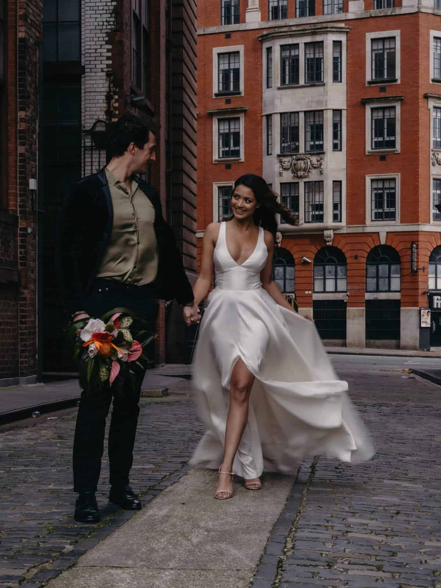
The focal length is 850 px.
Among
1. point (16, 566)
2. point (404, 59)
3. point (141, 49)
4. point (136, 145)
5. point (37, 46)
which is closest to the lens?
point (16, 566)

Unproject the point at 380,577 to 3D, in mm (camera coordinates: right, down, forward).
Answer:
(651, 1154, 3479)

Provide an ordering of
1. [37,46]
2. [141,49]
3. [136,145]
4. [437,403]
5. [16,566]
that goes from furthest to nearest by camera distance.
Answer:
[141,49] → [37,46] → [437,403] → [136,145] → [16,566]

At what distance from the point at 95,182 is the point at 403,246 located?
38.3m

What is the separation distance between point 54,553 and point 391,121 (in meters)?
41.1

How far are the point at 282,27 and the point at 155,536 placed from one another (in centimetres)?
4299

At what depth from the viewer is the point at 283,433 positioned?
17.5 feet

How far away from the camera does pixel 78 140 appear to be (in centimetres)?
1780

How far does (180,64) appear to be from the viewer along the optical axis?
76.2ft

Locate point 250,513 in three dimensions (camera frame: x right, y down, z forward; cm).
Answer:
(16, 115, 446)

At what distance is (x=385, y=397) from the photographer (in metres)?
14.1

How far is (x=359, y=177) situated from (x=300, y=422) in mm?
38752

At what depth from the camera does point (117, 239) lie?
4.55m

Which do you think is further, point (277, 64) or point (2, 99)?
point (277, 64)

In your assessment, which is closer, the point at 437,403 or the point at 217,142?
the point at 437,403

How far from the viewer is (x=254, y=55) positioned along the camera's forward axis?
4481cm

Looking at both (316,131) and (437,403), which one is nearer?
(437,403)

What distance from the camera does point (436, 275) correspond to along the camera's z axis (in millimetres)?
41656

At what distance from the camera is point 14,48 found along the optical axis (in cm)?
1492

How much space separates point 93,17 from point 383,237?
87.9ft

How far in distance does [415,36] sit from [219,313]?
40.5 meters

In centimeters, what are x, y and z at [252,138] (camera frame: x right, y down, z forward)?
(166, -812, 4472)

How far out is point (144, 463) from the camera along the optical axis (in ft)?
21.1
